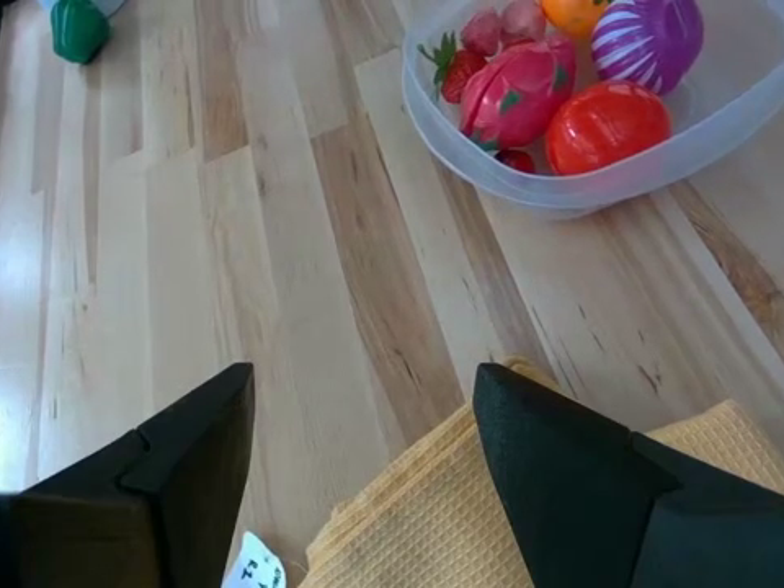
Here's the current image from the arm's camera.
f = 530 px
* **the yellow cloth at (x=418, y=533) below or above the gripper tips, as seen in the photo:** below
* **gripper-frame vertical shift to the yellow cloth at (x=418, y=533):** down by 107 mm
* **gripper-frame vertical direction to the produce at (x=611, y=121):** up
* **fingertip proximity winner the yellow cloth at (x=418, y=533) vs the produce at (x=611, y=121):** yellow cloth
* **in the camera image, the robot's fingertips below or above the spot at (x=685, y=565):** above
